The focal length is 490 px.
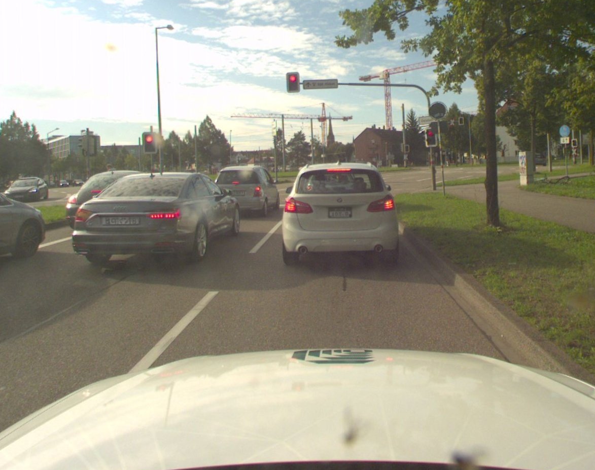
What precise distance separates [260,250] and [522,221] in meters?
5.13

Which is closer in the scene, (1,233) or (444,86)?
(1,233)

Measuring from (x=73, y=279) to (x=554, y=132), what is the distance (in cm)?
3508

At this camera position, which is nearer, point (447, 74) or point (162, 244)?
point (162, 244)

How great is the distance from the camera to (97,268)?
755 centimetres

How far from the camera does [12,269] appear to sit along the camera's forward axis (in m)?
8.27

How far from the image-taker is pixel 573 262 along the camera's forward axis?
6.19 metres

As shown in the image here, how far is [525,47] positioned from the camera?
10033mm

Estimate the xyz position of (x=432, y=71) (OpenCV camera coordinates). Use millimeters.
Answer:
(3136, -3716, 10787)

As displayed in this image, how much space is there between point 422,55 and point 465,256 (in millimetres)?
3514

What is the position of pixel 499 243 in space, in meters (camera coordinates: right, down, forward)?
(3.15, 0.11, 7.56)

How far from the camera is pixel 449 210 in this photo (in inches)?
507

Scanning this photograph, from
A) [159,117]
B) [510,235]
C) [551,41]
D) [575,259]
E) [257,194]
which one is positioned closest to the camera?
[575,259]

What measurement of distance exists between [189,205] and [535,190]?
597 inches

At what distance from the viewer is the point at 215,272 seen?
24.4 ft

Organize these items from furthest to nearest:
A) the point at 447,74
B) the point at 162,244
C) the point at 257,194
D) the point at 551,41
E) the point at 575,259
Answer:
1. the point at 257,194
2. the point at 447,74
3. the point at 551,41
4. the point at 162,244
5. the point at 575,259

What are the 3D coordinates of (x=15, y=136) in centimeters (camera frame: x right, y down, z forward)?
(-4455, -1574, 7961)

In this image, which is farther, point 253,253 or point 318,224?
point 253,253

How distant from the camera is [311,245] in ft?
23.4

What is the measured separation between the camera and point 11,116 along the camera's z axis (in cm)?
8024

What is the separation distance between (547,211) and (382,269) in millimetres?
6899

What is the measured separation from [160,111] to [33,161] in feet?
203

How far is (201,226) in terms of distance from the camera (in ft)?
27.2
